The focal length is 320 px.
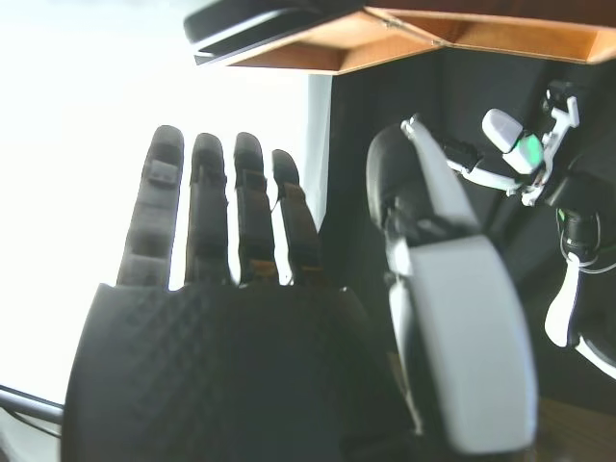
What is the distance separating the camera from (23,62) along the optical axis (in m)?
0.316

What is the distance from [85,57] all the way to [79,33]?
24 millimetres

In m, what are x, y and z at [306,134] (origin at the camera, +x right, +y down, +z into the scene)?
(-0.024, -0.249, 0.667)

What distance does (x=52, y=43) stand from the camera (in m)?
0.325

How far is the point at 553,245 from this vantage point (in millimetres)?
786

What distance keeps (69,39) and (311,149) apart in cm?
44.4

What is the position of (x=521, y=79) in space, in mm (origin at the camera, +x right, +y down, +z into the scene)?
(444, -381, 683)

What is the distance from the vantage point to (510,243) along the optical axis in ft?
2.712

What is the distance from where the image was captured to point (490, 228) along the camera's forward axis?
32.62 inches

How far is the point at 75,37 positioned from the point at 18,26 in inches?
1.93

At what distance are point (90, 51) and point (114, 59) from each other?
0.024m

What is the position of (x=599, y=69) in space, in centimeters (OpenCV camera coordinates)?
(55.9, -36.6, 60.9)

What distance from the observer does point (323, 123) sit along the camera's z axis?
27.05 inches

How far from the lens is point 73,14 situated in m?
0.324

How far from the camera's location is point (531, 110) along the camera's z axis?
69.7 cm

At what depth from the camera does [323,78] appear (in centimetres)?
63.8
